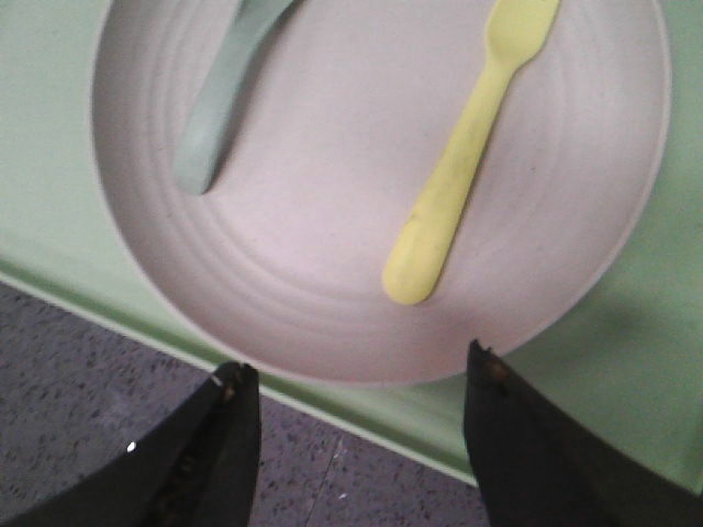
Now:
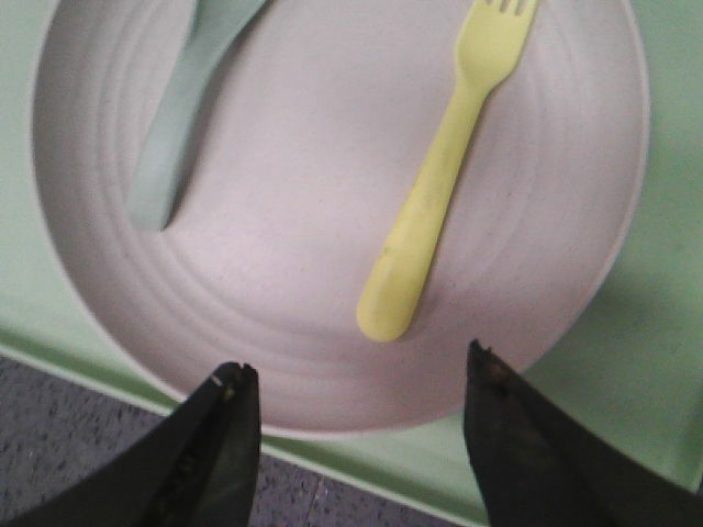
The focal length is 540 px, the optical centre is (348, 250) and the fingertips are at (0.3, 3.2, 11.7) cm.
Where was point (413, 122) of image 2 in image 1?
[443, 96]
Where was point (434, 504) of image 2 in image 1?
[452, 464]
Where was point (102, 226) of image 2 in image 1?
[149, 187]
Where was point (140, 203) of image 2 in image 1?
[185, 166]
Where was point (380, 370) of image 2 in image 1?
[403, 330]
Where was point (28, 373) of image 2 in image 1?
[72, 323]
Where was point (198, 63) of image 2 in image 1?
[244, 37]
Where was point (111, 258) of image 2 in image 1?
[156, 216]
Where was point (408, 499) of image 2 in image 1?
[426, 457]
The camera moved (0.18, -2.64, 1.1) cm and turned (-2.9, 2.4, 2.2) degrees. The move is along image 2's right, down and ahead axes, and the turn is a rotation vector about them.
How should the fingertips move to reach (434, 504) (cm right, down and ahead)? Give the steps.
In image 1: (452, 464)
Lens distortion: small
Corrected for the turn = (452, 464) rotated by (2.9, -2.4, -2.2) degrees = (434, 428)
Disparity in y = 428 - 504 = -76 px
Pixels from centre = 428 - 250 = 178 px
Depth = (focal length * move down - pixels from centre * move ahead) / disparity = (540 * (-2.64) - 178 * 1.1) / (-76) = (-1425.6 - 195.8) / (-76) = -1621.4 / (-76) = 21.3 cm
Right of the camera = (x - centre x) * depth / focal length = (434 - 348) * 21.3 / 540 = 3.4 cm
Down from the camera = (y - centre y) * depth / focal length = (504 - 250) * 21.3 / 540 = 10.0 cm
From the fingertips = (right, down, depth) - fingertips = (3.4, 10.0, 21.3) - (0.3, 3.2, 11.7) = (3.1, 6.8, 9.6) cm
If I closed now, would that point be between the fingertips? no
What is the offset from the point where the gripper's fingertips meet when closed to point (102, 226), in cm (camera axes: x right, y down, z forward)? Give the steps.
In image 1: (149, 187)
Lens distortion: small
Corrected for the turn = (149, 187) rotated by (2.9, -2.4, -2.2) degrees = (119, 166)
Disparity in y = 166 - 226 = -60 px
Pixels from centre = 166 - 250 = -84 px
Depth = (focal length * move down - pixels from centre * move ahead) / disparity = (540 * (-2.64) - (-84) * 1.1) / (-60) = (-1425.6 - (-92.4)) / (-60) = -1333.2 / (-60) = 22.2 cm
Right of the camera ≈ -10.0 cm
Down from the camera ≈ -1.0 cm
From the fingertips = (right, down, depth) - fingertips = (-10.0, -1.0, 22.2) - (0.3, 3.2, 11.7) = (-10.3, -4.2, 10.5) cm
If I closed now, would that point be between the fingertips? no
